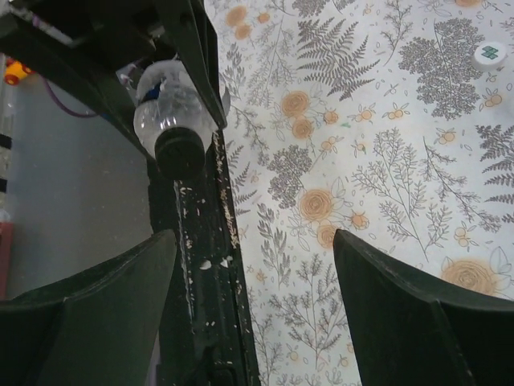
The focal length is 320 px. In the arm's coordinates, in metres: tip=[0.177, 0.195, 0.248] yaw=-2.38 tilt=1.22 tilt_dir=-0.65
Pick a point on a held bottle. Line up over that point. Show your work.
Held bottle: at (167, 108)
Where the gripper would land: (338, 274)
Gap right in the image ~ -0.066 m
Gap up in the image ~ 0.092 m
Image right, in the arm's axes = (cos(yaw), sin(yaw)) = (cos(-2.38), sin(-2.38)) = (-0.724, -0.690)
Image up, in the arm's axes = (-sin(yaw), cos(yaw)) = (0.690, -0.724)
Move = gap right * image right + gap up * image up = -0.066 * (-0.724, -0.690) + 0.092 * (0.690, -0.724) = (0.111, -0.021) m
Target = tip + move = (0.177, 0.195) + (0.111, -0.021) = (0.288, 0.174) m
Distance to move = sqrt(0.111**2 + (-0.021)**2) = 0.113 m
Lined up already (within 0.02 m)? 0.113 >= 0.02, so no
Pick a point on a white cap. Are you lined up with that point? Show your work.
White cap: at (487, 55)
Where the gripper would land: (338, 274)
Gap right in the image ~ 0.179 m
Gap up in the image ~ 0.224 m
Image right, in the arm's axes = (cos(yaw), sin(yaw)) = (cos(-2.38), sin(-2.38)) = (-0.724, -0.690)
Image up, in the arm's axes = (-sin(yaw), cos(yaw)) = (0.690, -0.724)
Move = gap right * image right + gap up * image up = 0.179 * (-0.724, -0.690) + 0.224 * (0.690, -0.724) = (0.025, -0.286) m
Target = tip + move = (0.177, 0.195) + (0.025, -0.286) = (0.202, -0.091) m
Distance to move = sqrt(0.025**2 + (-0.286)**2) = 0.287 m
Lined up (within 0.02 m)? 0.287 >= 0.02, so no
